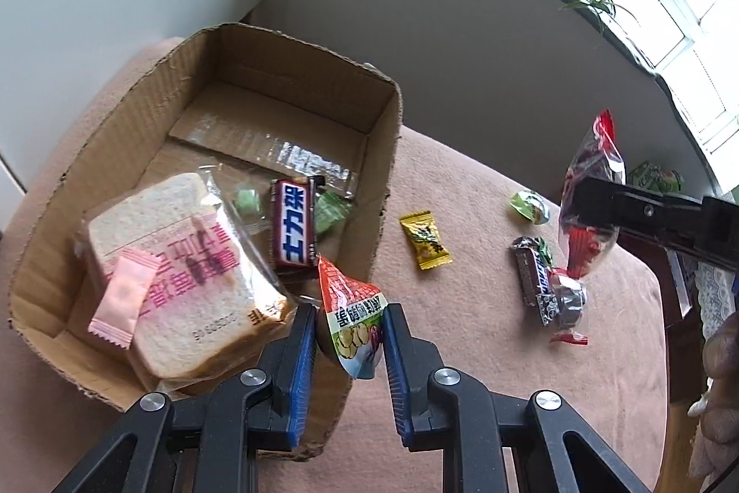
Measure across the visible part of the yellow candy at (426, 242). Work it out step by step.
Real span: about 4.8 cm
Endpoints: (414, 212), (436, 267)
Apparent span = sqrt((436 - 414)^2 + (267 - 212)^2) = 59 px
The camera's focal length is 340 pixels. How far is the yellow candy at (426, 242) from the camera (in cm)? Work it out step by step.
Depth = focal length * real span / apparent span = 340 * 4.8 / 59 = 27.7 cm
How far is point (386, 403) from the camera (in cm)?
19.7
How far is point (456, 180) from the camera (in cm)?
31.1
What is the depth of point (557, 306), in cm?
26.2
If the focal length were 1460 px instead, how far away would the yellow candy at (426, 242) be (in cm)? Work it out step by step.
Depth = focal length * real span / apparent span = 1460 * 4.8 / 59 = 118.8 cm
